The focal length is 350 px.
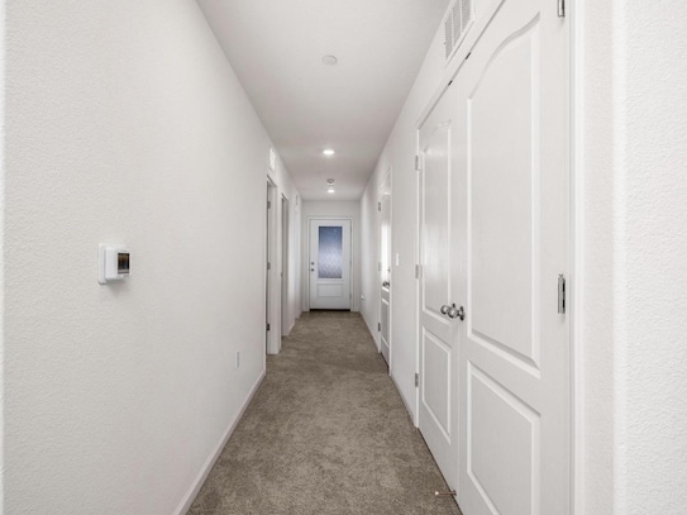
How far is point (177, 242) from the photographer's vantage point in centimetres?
157

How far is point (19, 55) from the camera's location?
2.41 feet

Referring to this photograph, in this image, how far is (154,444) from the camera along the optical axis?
4.42 feet

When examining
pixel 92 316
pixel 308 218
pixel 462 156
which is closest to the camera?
pixel 92 316

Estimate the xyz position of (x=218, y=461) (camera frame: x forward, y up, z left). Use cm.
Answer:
(205, -120, 74)

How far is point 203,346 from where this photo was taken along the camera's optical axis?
6.18 ft

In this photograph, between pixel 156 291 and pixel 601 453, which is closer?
pixel 601 453

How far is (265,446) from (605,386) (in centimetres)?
200

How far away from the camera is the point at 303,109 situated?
3.20 metres

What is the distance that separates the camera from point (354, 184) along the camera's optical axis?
21.1 ft

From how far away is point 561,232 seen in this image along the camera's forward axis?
0.97 metres

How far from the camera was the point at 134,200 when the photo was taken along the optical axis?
47.6 inches

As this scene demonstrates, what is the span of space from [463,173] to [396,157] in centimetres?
193

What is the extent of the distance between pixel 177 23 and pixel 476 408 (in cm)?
214

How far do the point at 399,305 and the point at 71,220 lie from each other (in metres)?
2.81

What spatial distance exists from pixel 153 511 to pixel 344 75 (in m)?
2.76

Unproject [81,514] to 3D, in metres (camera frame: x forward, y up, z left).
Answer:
(0.93, -0.70, 0.72)

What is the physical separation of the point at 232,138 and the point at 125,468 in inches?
78.9

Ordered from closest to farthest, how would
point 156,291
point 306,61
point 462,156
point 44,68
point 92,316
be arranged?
point 44,68 < point 92,316 < point 156,291 < point 462,156 < point 306,61

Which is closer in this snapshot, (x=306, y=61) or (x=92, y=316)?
(x=92, y=316)

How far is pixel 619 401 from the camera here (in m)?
0.81

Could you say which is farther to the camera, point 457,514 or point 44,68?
point 457,514

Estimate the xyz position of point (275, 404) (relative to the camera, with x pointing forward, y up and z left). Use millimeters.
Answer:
(2907, -1217, 573)
